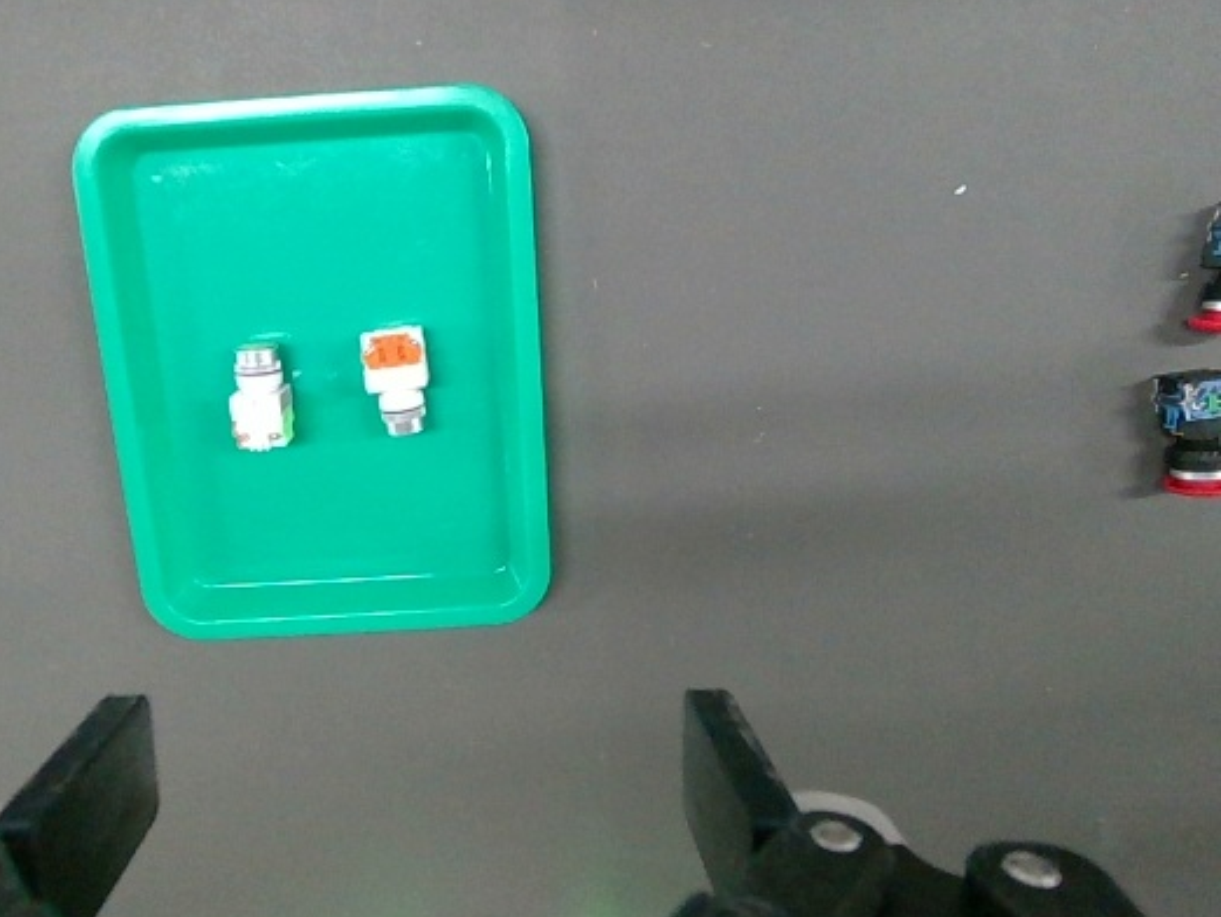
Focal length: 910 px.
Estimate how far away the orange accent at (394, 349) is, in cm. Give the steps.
True span ≈ 3.5 cm
Edges: (362, 355), (420, 346)
Span in pixels = √((420 − 362)² + (355 − 346)²) = 59 px
Depth = focal length × true span ÷ span in pixels = 910 × 3.5 ÷ 59 = 54.0 cm
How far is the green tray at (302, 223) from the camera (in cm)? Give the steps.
True span ≈ 32.9 cm
Edges: (298, 100), (329, 630)
Span in pixels = √((329 − 298)² + (630 − 100)²) = 531 px
Depth = focal length × true span ÷ span in pixels = 910 × 32.9 ÷ 531 = 56.4 cm
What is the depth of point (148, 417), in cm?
56.8
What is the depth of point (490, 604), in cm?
58.5
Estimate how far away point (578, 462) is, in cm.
58.9
